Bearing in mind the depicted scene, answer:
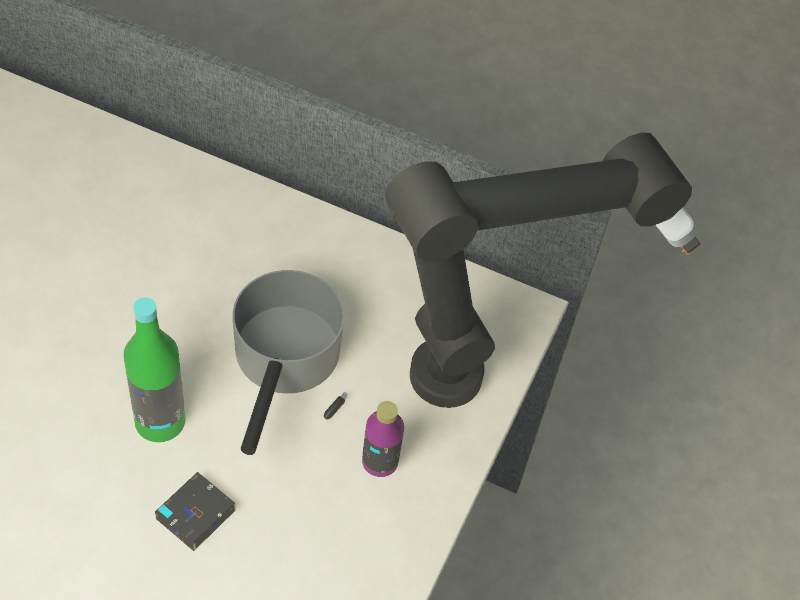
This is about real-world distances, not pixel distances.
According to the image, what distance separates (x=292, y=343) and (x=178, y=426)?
234mm

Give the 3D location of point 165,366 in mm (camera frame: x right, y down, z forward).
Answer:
(-324, 92, 1825)

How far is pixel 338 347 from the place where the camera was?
203.1 cm

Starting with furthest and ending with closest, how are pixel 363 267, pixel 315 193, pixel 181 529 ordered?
pixel 315 193
pixel 363 267
pixel 181 529

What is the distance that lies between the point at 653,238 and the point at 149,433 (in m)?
1.777

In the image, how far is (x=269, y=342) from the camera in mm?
2088

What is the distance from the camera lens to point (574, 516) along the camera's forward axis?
2898 mm

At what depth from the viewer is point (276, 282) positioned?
2.075m

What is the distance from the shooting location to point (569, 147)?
3526 mm

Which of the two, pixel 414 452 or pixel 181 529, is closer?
pixel 181 529

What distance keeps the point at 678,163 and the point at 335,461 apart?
1.859 meters

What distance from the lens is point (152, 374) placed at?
182.2 cm

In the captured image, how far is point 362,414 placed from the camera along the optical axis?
2031mm

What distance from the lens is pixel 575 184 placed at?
1.730 m

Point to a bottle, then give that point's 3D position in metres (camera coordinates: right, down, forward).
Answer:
(383, 440), at (-0.024, 0.200, 1.884)

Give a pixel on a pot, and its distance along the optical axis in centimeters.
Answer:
(285, 332), 210.1 centimeters

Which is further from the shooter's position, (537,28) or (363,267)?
(537,28)

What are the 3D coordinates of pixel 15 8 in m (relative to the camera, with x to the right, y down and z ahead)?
(-0.692, -0.525, 2.381)

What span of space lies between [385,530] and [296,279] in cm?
42.2
